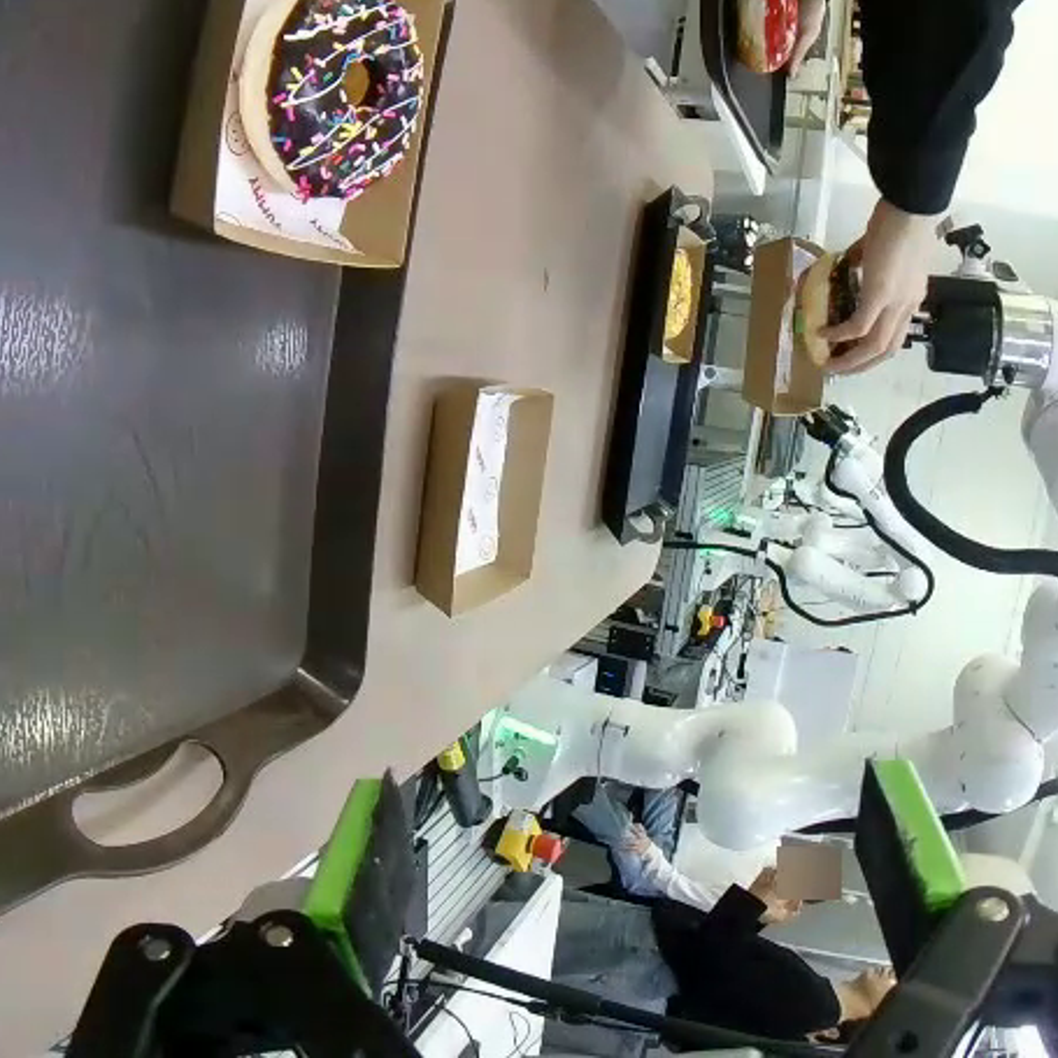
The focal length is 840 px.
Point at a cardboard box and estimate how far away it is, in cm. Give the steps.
Pixel: (782, 377)
Edge pixels: (783, 238), (783, 415)
Size in pixels = 415 − 238 = 177 px
Physical size ≈ 14.2 cm
Depth = focal length × physical size ÷ size in pixels = 840 × 14.2 ÷ 177 = 67.4 cm
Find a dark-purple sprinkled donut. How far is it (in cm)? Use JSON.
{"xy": [338, 145], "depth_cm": 28.9}
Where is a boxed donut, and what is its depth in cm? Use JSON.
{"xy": [317, 56], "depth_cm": 26.3}
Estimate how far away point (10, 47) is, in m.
0.176
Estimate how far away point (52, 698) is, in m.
0.247
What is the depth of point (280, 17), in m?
0.251
